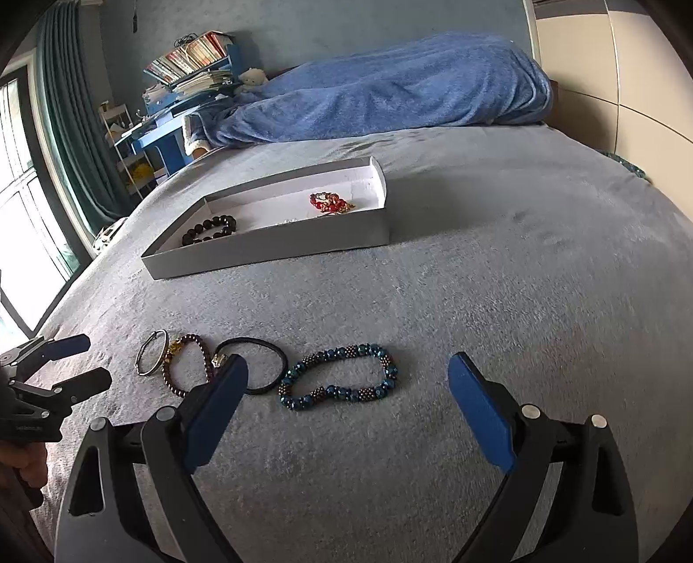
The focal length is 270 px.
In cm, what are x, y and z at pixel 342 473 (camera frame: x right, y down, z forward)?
(-0.2, 9.3, 10.8)

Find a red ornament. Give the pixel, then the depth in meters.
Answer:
(329, 202), 0.312 meters

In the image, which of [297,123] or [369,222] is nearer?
[369,222]

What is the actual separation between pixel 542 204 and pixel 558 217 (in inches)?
1.29

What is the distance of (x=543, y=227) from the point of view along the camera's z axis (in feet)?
0.740

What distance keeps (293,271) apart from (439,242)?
5.30 inches

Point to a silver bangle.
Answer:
(151,351)

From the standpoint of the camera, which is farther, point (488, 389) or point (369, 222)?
point (369, 222)

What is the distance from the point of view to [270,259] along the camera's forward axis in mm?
258

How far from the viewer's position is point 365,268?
0.226m

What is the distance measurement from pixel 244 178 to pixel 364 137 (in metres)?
0.378

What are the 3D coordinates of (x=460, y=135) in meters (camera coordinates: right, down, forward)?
(0.288, -0.369, 0.568)

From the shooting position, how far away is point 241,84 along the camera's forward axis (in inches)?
49.07

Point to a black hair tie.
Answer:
(260, 364)

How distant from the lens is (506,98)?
575 millimetres

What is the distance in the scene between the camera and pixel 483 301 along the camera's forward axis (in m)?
0.174

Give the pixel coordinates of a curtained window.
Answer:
[54, 141]

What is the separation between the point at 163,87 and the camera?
113.5 cm

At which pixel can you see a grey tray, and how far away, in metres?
[270, 254], 0.254 metres

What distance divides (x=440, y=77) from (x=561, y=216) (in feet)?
2.470

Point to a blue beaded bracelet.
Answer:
(340, 377)

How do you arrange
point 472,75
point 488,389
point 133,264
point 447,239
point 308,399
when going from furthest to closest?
point 472,75 > point 133,264 > point 447,239 > point 308,399 > point 488,389

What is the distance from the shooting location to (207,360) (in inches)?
6.85
